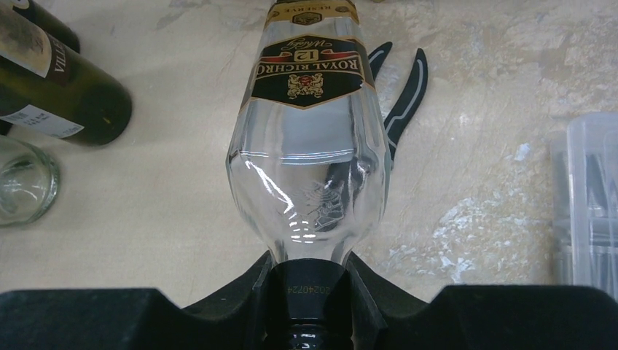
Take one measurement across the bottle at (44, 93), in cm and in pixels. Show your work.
Actual span ≈ 6.9 cm
Edge pixels: (24, 126), (72, 51)
Span in pixels = sqrt((72 - 24)^2 + (126 - 51)^2) = 89 px
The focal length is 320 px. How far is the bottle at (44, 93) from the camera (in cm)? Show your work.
Depth = focal length * actual span / span in pixels = 320 * 6.9 / 89 = 24.8 cm
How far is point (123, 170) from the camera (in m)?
0.298
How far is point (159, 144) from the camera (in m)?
0.297
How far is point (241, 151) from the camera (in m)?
0.122
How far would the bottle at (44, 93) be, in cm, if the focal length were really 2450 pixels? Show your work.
Depth = focal length * actual span / span in pixels = 2450 * 6.9 / 89 = 189.9 cm
